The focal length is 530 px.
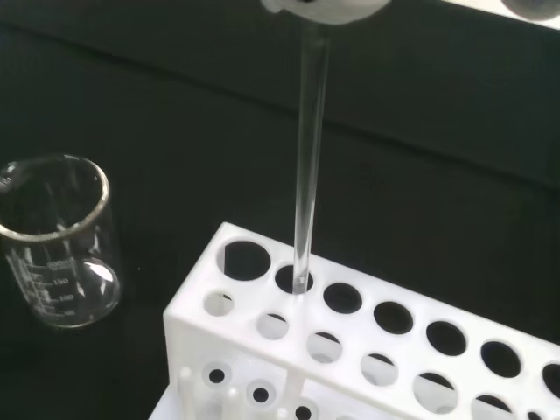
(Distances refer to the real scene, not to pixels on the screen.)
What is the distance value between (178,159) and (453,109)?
29.2 cm

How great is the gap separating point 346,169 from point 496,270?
153 millimetres

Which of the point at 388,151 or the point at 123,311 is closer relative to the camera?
the point at 123,311

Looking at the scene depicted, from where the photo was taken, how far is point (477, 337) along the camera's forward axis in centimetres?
28.0

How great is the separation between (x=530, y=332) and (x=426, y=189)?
5.82 inches

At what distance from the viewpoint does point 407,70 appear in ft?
1.991

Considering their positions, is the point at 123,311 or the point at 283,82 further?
the point at 283,82

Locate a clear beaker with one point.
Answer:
[57, 241]

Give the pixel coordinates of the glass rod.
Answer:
[309,157]

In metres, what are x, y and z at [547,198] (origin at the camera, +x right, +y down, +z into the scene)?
(0.238, -0.011, 0.485)

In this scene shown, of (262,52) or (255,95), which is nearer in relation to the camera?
(255,95)

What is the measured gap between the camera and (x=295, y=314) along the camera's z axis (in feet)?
0.912

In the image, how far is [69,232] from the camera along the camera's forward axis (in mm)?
291

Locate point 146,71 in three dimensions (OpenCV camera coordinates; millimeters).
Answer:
(-141, -144, 556)

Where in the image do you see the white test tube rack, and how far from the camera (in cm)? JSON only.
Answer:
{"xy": [367, 349], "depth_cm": 26.8}

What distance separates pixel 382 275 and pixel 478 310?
0.238 ft

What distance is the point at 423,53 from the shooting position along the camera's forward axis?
2.080 feet

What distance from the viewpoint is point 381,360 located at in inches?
10.78

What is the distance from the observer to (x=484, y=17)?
0.712 m

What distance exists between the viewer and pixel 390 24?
0.674 metres
